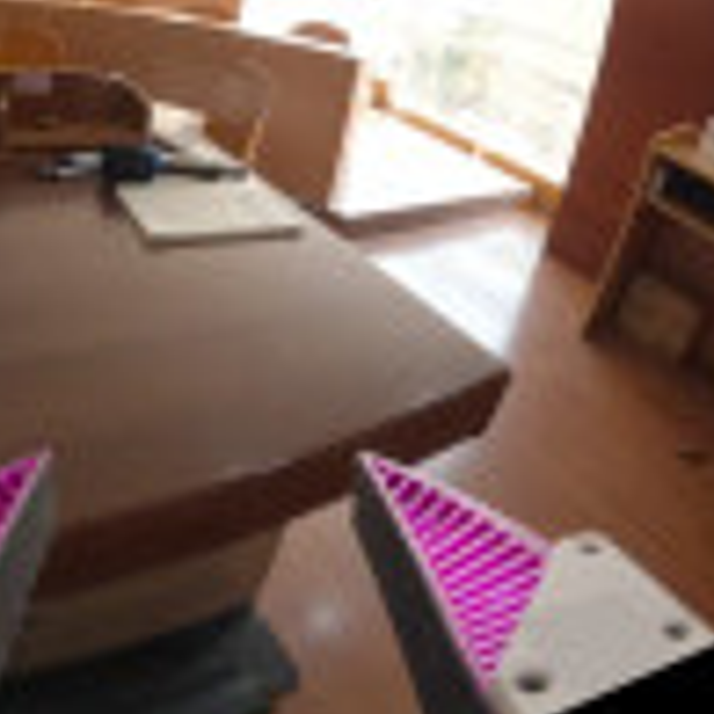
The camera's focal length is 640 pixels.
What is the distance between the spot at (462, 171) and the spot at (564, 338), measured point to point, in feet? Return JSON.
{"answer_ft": 6.2}

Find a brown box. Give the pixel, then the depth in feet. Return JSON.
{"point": [40, 127], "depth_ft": 3.3}

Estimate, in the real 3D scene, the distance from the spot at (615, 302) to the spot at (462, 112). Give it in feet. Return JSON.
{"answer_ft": 7.8}

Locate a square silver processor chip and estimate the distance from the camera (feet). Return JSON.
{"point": null, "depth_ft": null}

